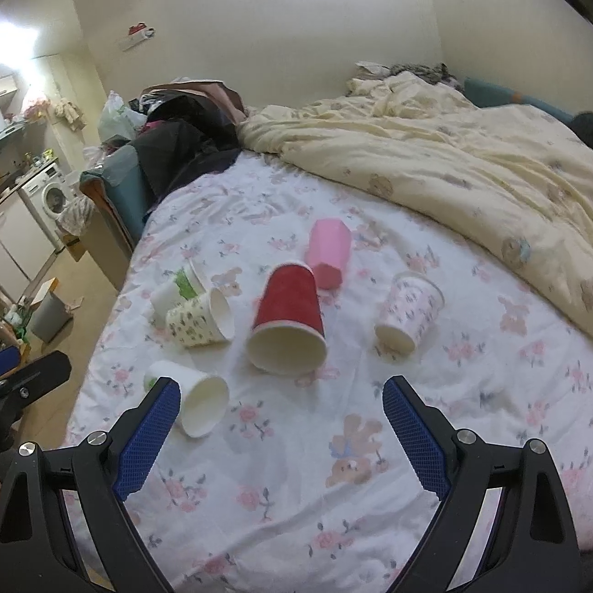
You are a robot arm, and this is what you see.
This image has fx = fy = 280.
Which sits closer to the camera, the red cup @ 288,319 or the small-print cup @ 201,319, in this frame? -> The red cup.
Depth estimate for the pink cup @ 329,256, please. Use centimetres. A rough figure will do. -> 38 cm.
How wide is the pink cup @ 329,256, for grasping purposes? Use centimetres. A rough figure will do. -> 6 cm.
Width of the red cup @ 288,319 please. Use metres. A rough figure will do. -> 0.08 m.
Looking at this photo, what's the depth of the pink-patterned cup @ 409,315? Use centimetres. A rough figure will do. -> 27 cm.
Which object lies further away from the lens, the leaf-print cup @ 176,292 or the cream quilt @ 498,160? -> The cream quilt.
